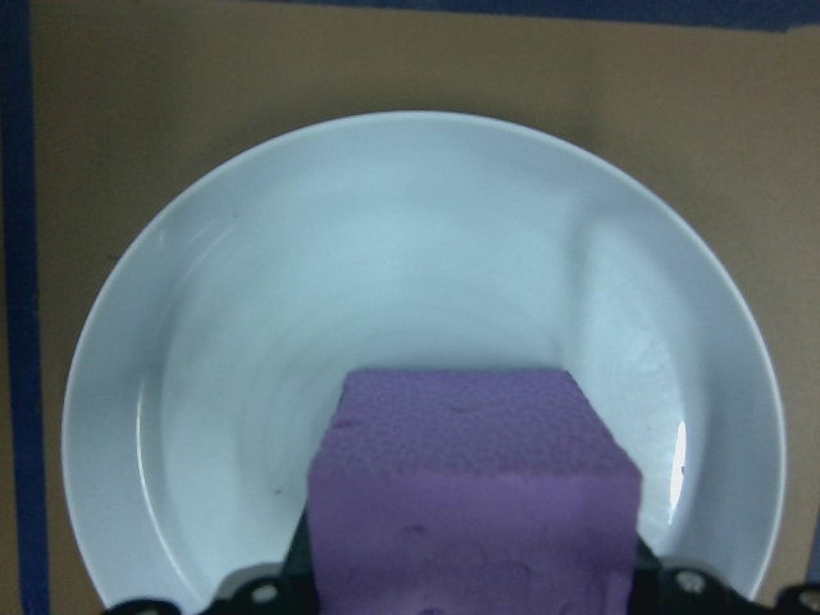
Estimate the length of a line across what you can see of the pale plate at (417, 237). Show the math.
Real span ≈ 18.2 cm
Opposite edges: (72, 368), (763, 347)
Apparent span = sqrt((763 - 72)^2 + (368 - 347)^2) = 691 px
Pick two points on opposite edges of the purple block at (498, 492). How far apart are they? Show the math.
Real span ≈ 6.4 cm
Opposite edges: (309, 492), (639, 492)
Apparent span = 639 - 309 = 330 px
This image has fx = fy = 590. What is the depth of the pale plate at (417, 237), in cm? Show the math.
Distance from the camera = focal length * real span / apparent span = 590 * 18.2 / 691 = 15.5 cm
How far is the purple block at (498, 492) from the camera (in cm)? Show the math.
Distance from the camera = focal length * real span / apparent span = 590 * 6.4 / 330 = 11.4 cm
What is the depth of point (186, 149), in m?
0.165
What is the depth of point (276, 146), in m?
0.150
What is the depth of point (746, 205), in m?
0.160
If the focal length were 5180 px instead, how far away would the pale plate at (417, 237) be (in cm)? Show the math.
Distance from the camera = focal length * real span / apparent span = 5180 * 18.2 / 691 = 136.4 cm
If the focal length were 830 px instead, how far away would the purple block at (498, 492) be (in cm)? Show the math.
Distance from the camera = focal length * real span / apparent span = 830 * 6.4 / 330 = 16.1 cm
